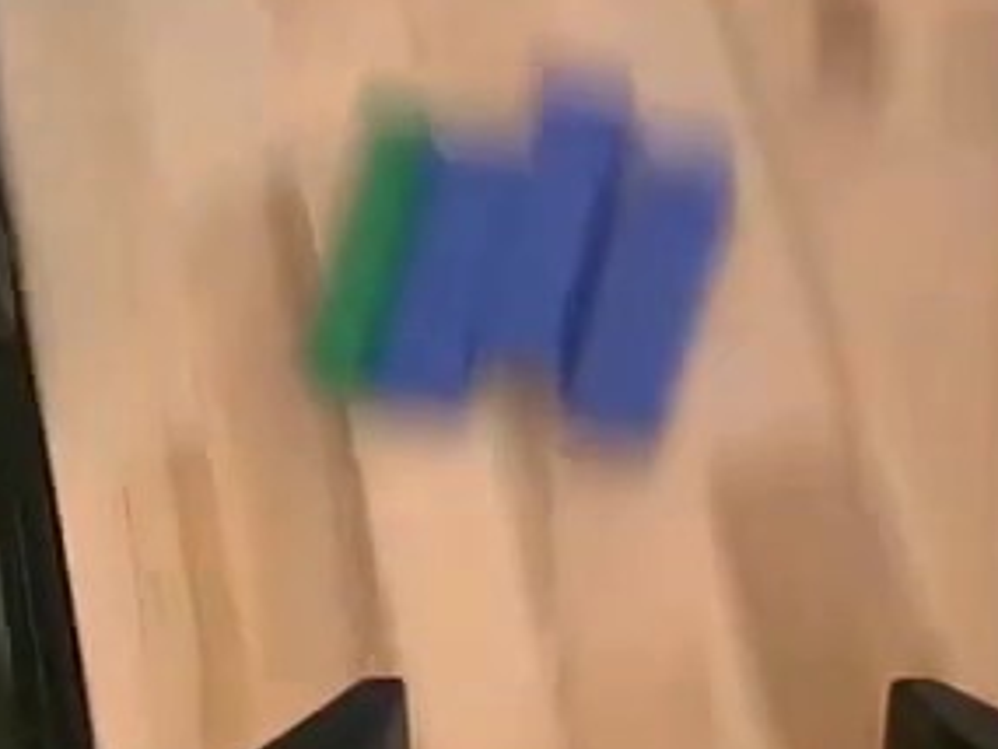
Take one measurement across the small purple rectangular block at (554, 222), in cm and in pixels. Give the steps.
Physical size ≈ 2.3 cm
Edge pixels: (515, 213), (603, 235)
Size in the image = sqrt((603 - 515)^2 + (235 - 213)^2) = 91 px
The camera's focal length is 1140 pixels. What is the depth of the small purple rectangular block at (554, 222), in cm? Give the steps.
Distance from the camera = focal length * physical size / size in the image = 1140 * 2.3 / 91 = 28.8 cm
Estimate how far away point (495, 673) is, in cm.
29.0
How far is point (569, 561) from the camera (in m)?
0.288
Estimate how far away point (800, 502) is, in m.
0.275
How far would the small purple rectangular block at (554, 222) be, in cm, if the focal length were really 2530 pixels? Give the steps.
Distance from the camera = focal length * physical size / size in the image = 2530 * 2.3 / 91 = 63.9 cm
